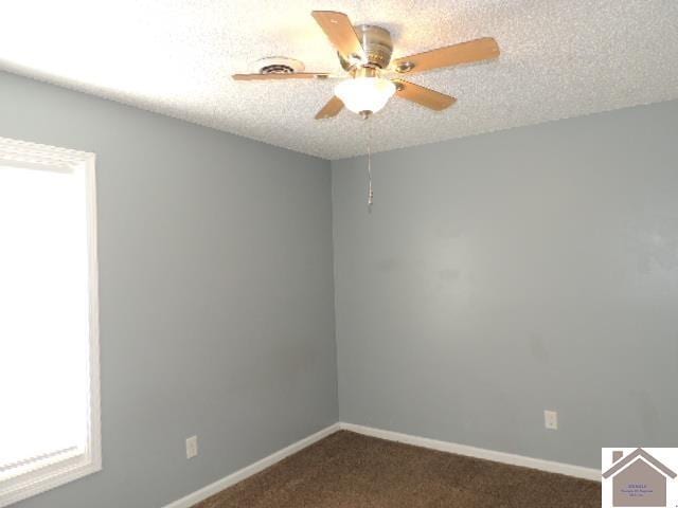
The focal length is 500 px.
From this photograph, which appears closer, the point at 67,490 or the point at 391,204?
the point at 67,490

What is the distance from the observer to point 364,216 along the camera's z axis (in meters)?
4.18

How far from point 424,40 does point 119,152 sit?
1.71 meters

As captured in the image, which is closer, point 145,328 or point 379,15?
point 379,15

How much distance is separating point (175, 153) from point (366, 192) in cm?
169

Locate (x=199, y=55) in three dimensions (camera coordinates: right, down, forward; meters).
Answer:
(-0.59, -0.84, 2.13)

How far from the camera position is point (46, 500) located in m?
2.32

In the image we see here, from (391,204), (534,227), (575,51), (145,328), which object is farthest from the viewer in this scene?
(391,204)

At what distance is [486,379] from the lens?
361 cm

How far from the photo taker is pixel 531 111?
3125 millimetres

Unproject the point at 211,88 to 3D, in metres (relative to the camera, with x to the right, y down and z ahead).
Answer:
(-0.64, -0.84, 2.53)

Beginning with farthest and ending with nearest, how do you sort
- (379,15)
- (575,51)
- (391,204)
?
(391,204) → (575,51) → (379,15)

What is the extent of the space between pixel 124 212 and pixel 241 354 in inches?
48.4

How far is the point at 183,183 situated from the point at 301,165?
1.20 m

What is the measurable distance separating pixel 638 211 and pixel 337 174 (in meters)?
2.28

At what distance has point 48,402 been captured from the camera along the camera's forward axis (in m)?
2.46

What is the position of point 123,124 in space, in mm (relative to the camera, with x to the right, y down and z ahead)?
(-1179, -710, 2744)

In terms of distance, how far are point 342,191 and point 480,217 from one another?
1.23 meters

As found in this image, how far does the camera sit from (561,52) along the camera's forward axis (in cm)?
223

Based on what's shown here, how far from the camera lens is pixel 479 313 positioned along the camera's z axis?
11.9 feet

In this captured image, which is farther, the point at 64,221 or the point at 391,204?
the point at 391,204

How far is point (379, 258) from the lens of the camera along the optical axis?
13.5 feet

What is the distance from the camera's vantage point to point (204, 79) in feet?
7.91
